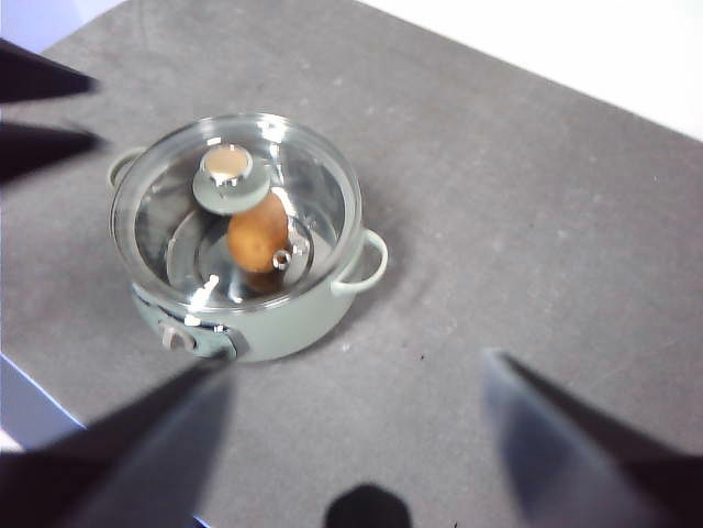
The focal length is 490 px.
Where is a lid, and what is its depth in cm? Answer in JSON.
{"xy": [320, 187], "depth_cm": 54.1}
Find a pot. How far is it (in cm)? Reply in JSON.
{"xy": [287, 331], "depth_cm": 47.4}
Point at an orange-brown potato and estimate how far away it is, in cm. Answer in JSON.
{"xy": [258, 235], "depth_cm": 50.2}
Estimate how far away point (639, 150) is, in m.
0.722
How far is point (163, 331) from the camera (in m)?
0.458
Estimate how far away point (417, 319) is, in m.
0.575
